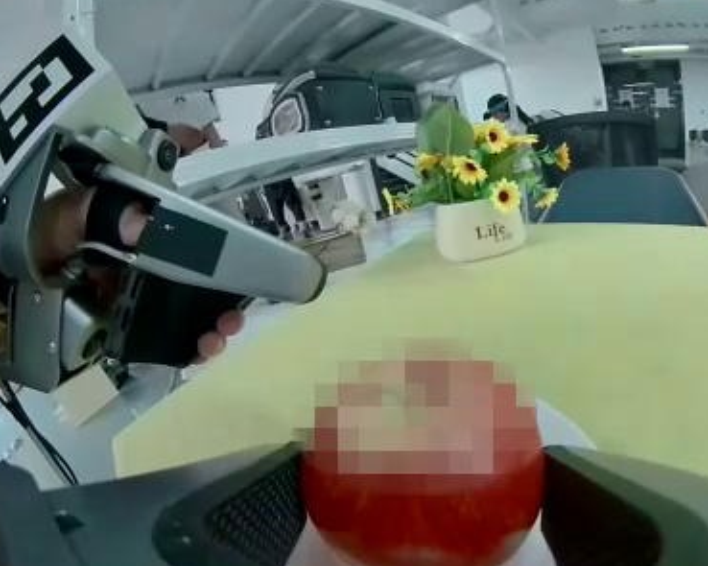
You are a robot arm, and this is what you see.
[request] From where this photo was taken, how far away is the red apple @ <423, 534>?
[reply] 0.052 m
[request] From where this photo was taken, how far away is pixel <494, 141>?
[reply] 0.290 m
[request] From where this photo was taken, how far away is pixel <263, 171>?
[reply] 0.701 m
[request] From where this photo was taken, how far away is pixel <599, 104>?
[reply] 3.457 m
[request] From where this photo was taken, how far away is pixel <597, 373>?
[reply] 0.132 m
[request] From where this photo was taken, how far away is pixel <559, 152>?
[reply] 0.301 m
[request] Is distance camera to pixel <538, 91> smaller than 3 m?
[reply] nope
